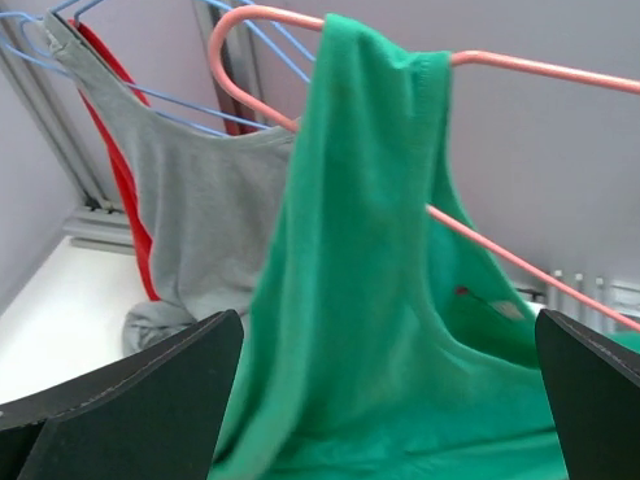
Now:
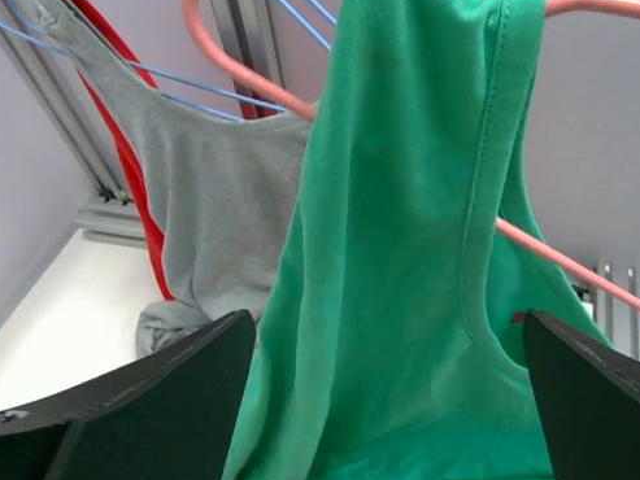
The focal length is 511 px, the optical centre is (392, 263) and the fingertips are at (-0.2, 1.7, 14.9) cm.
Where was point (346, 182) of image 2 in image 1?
[319, 183]
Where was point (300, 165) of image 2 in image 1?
[282, 172]
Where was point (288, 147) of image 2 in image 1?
[268, 159]
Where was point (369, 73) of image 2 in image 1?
[334, 100]
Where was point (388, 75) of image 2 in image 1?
[347, 102]
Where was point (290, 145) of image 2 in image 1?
[269, 158]
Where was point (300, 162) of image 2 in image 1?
[282, 170]
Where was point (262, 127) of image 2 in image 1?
[245, 142]
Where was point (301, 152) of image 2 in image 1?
[281, 162]
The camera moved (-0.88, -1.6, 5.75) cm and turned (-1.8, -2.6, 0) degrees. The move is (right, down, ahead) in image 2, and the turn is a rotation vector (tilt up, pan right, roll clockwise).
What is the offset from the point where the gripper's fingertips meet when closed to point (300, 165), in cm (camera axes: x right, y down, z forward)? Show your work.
Same point in image 1: (282, 172)
Lens distortion: small
Without the rotation = (282, 172) rotated by (1.8, 2.6, 0) degrees = (305, 156)
Disparity in y = 156 - 165 = -9 px, too small to triangulate
Depth by eye ≈ 39.1 cm
Right of the camera = (x - centre x) × depth / focal length = (300 - 392) × 39.1 / 511 = -7.0 cm
Down from the camera = (y - centre y) × depth / focal length = (165 - 263) × 39.1 / 511 = -7.5 cm
Offset = (right, down, depth) - fingertips = (-7.0, -7.5, 39.1) - (-0.2, 1.7, 14.9) = (-6.8, -9.2, 24.2) cm
Would closing now pinch that exact spot? no
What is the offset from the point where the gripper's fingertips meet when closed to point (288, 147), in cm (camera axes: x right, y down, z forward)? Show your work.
Same point in image 1: (268, 159)
Lens distortion: small
Without the rotation = (268, 159) rotated by (1.8, 2.6, 0) degrees = (292, 143)
Disparity in x = 292 - 288 = 4 px, too small to triangulate
Depth by eye ≈ 37.9 cm
Right of the camera = (x - centre x) × depth / focal length = (288 - 392) × 37.9 / 511 = -7.7 cm
Down from the camera = (y - centre y) × depth / focal length = (147 - 263) × 37.9 / 511 = -8.6 cm
Offset = (right, down, depth) - fingertips = (-7.7, -8.6, 37.9) - (-0.2, 1.7, 14.9) = (-7.5, -10.3, 23.0) cm
Would closing now pinch that exact spot? no
